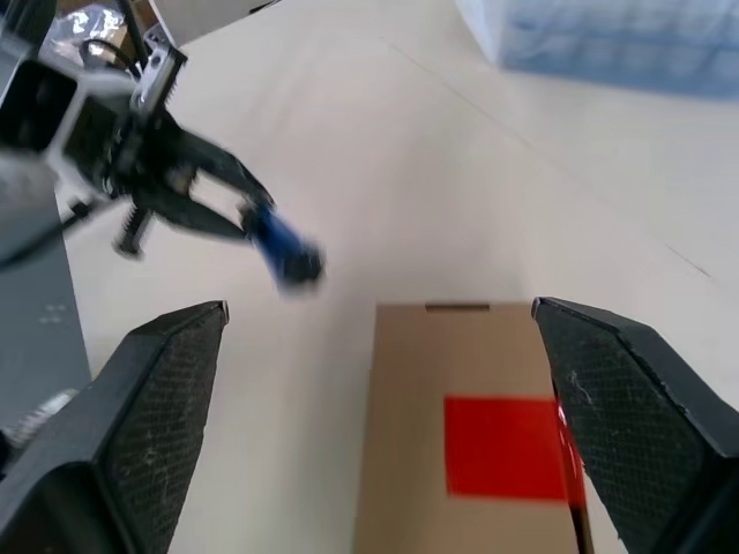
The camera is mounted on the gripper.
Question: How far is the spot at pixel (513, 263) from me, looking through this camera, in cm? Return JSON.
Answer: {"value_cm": 32.2}

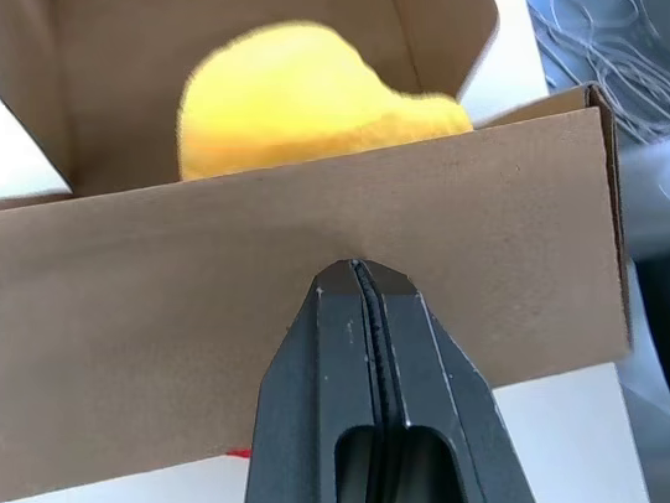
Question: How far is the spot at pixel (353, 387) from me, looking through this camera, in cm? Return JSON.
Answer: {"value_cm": 6.2}

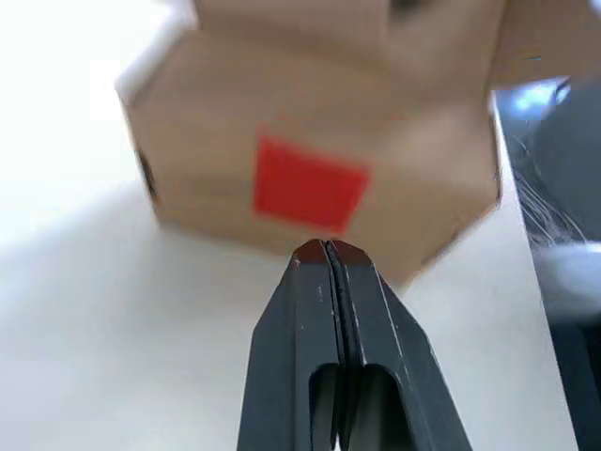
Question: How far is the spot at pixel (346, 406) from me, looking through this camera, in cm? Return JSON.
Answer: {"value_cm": 6.2}

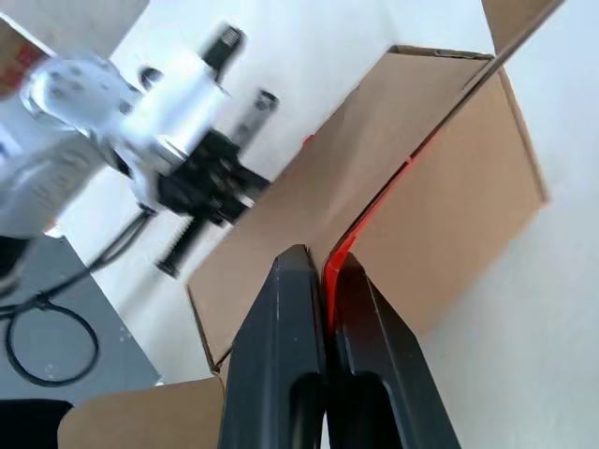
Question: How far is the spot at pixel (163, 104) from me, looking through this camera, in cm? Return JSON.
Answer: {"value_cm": 15.1}

